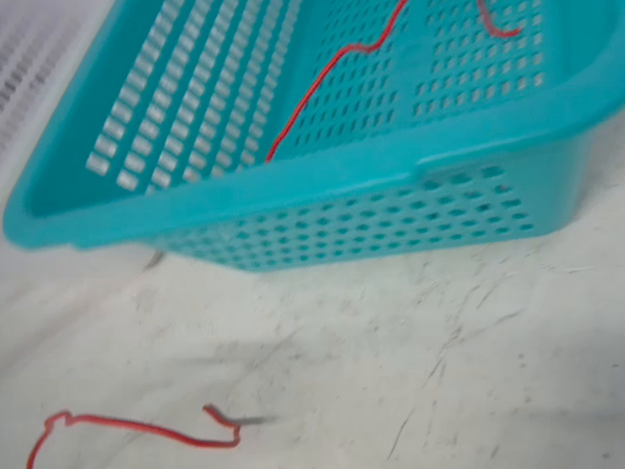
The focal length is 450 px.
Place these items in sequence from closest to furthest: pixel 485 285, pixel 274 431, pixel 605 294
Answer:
pixel 605 294 < pixel 485 285 < pixel 274 431

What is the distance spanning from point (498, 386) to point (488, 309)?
0.110 feet

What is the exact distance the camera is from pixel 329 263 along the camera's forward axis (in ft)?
0.825

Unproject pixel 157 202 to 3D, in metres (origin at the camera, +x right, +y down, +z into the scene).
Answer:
(-0.048, -0.009, 0.172)

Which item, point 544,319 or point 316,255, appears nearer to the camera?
point 544,319

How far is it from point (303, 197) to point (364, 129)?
0.566 ft

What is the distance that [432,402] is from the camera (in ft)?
0.608

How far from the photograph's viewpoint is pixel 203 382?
0.274 meters

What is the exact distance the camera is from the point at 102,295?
37.8cm

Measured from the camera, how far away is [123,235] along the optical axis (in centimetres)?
17.9

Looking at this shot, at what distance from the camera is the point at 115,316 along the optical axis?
356 mm

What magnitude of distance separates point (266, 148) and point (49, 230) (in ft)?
0.496

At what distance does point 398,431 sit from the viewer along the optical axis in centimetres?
18.9

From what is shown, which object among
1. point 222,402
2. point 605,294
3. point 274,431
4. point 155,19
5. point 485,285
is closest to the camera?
point 605,294

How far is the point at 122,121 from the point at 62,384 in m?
0.182

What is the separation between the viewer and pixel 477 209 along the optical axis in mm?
163

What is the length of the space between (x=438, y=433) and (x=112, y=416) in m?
0.212

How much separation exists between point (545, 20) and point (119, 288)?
1.086 ft

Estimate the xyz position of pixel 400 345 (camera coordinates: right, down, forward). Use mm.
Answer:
(42, 49, 208)

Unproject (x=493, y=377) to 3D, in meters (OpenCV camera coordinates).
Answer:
(0.075, 0.056, 0.173)

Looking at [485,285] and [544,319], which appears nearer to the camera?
[544,319]

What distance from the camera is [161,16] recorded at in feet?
0.997

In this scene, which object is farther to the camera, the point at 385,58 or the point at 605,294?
the point at 385,58
